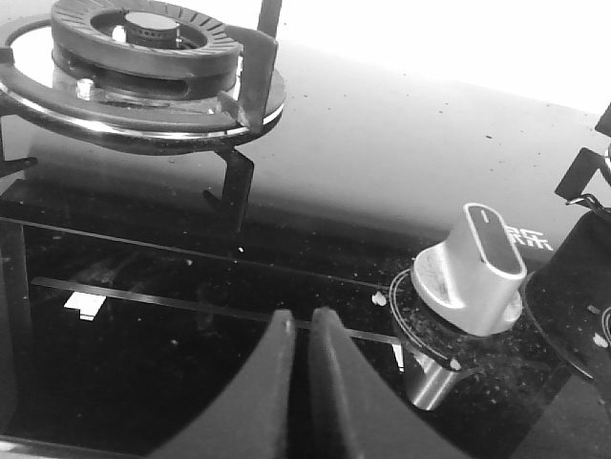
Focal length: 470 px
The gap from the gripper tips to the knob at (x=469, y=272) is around 0.08 m.
